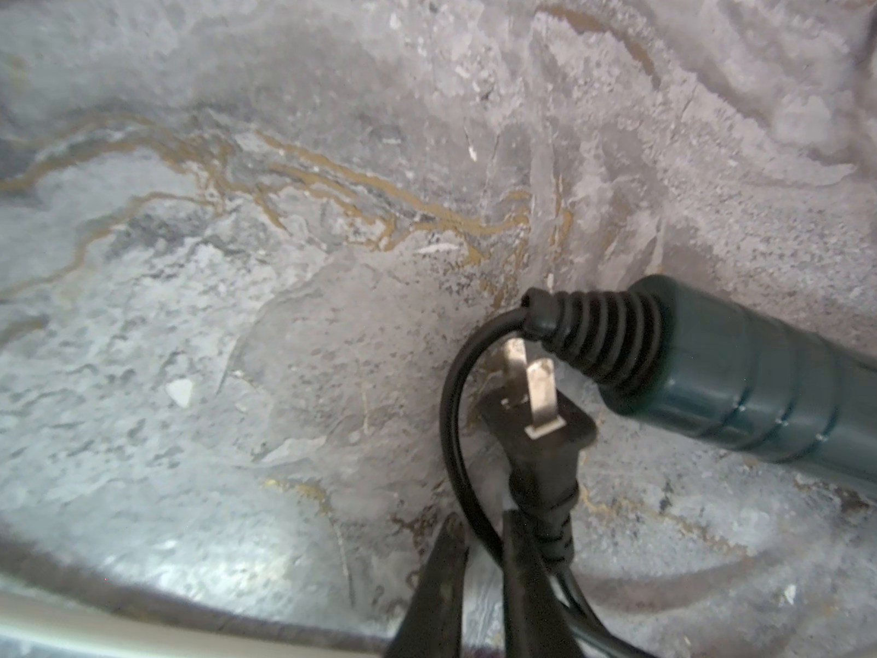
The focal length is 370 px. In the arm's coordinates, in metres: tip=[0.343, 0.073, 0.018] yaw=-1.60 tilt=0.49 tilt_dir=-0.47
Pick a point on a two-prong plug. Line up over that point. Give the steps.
Two-prong plug: at (543, 432)
Going straight down, the gripper lands at: (485, 524)
Gap right in the picture ≈ 0.011 m
Gap up in the picture ≈ 0.025 m
Picture right, in the arm's axes = (cos(yaw), sin(yaw)) = (cos(-1.60), sin(-1.60)) = (-0.029, -1.000)
Picture up, in the arm's axes = (-sin(yaw), cos(yaw)) = (1.000, -0.029)
Move = gap right × picture right + gap up × picture up = 0.011 × (-0.029, -1.000) + 0.025 × (1.000, -0.029) = (0.025, -0.012) m
New position = tip + move = (0.343, 0.073) + (0.025, -0.012) = (0.368, 0.061) m
Distance to move = √(0.025² + (-0.012)²) = 0.028 m
Already lined up (within 0.02 m)? 0.028 ≥ 0.02, so no
